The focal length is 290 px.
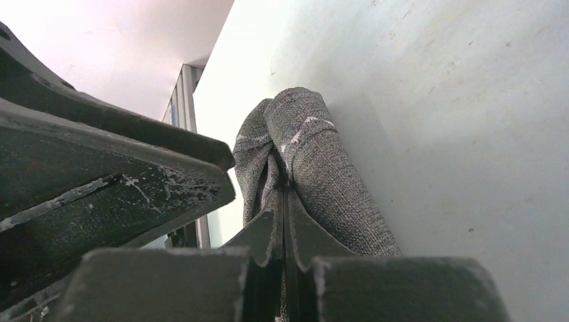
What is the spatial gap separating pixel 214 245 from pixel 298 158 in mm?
177

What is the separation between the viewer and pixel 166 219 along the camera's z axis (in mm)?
95

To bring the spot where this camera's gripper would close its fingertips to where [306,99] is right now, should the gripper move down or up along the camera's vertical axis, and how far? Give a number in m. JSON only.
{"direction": "up", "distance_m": 0.044}

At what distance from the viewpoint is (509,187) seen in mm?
83

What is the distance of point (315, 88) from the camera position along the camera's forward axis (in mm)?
164

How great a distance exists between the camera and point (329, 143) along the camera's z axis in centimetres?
12.0

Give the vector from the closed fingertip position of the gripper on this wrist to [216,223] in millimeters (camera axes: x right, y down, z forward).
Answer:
(-63, 40, 115)

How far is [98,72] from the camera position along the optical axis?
1.352 ft

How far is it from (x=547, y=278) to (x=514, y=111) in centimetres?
4.6

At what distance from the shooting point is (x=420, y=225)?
10.4 cm

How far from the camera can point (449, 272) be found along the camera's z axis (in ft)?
0.105

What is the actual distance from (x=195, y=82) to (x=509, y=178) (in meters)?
0.411

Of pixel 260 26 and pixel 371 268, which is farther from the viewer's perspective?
pixel 260 26

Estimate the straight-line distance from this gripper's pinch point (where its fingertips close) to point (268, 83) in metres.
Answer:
0.096

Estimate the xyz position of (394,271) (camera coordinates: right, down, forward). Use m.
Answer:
(0.012, 0.012, 0.032)

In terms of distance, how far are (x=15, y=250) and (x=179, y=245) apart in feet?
0.798

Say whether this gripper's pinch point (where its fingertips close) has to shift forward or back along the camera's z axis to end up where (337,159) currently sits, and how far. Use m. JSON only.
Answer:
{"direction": "back", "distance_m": 0.032}

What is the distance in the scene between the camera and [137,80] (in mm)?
441

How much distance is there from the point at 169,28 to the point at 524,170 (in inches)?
16.44

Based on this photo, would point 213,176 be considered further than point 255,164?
No

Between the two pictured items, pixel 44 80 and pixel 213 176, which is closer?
pixel 213 176

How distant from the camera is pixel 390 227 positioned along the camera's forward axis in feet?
0.374

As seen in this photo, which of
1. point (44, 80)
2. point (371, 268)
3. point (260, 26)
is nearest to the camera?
point (371, 268)

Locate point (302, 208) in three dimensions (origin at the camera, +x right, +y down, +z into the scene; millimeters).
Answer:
(6, 18, 113)

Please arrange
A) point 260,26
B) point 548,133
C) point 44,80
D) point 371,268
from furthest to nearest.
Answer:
point 260,26 > point 44,80 > point 548,133 > point 371,268

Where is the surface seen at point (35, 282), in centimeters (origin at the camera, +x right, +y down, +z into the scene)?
(-7.5, 3.6, 8.6)

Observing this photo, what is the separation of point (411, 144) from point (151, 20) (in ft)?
1.257
